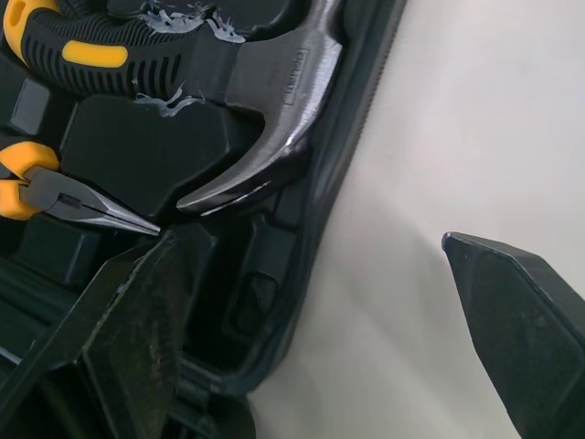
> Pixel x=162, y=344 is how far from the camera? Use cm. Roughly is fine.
Close to 7 cm.
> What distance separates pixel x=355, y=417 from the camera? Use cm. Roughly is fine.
12 cm or so.
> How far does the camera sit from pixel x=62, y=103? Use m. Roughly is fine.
0.17 m, roughly.
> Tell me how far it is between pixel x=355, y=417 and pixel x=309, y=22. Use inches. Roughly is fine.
Roughly 5 in in a straight line.
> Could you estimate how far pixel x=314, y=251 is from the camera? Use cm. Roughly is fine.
It's roughly 12 cm from the lens.
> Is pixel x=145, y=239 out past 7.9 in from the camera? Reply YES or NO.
NO
